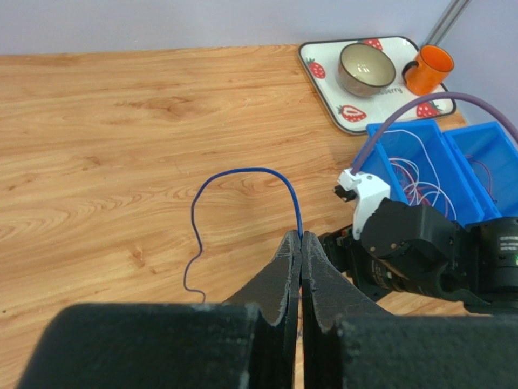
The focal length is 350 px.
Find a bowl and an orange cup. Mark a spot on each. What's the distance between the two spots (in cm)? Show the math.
Bowl: pixel (369, 73), depth ≈ 79.6 cm
Orange cup: pixel (426, 71), depth ≈ 79.3 cm
Offset in the image plane ≈ 13.0 cm
Depth offset = 79.6 - 79.3 = 0.3 cm
Distance = √(offset in the image plane² + depth offset²) = √(13.0² + 0.3²) = 13.0 cm
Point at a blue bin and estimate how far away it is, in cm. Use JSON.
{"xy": [489, 158], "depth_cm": 74.5}
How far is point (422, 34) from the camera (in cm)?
96.0
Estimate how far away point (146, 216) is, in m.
0.54
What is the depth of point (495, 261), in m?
0.29
